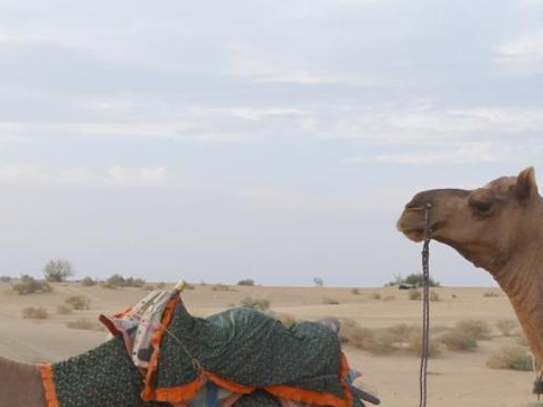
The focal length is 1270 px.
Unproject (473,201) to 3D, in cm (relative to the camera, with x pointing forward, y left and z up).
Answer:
(592, -95, 1)

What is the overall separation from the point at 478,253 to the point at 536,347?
571 mm

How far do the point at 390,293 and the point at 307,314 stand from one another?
19516mm

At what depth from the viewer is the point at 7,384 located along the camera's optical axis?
293 inches

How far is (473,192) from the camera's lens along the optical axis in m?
5.97

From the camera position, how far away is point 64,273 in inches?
2308

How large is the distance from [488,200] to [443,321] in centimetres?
2924

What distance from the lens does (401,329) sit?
93.9 ft

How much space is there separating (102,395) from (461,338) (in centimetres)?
2072

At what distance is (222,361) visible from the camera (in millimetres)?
7412

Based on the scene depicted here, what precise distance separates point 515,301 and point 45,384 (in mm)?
2901

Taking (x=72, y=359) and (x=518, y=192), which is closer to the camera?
(x=518, y=192)

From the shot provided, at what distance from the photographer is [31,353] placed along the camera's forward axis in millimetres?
22918

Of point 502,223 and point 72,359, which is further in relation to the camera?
point 72,359

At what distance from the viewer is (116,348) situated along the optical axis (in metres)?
7.57

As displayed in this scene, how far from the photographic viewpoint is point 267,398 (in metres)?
7.63

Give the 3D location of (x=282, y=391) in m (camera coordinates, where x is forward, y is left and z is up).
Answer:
(7.63, -0.07, -1.14)

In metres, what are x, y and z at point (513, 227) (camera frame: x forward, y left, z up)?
(6.02, -1.16, -0.11)

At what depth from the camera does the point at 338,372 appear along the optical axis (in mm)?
7961

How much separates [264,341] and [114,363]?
0.90 m
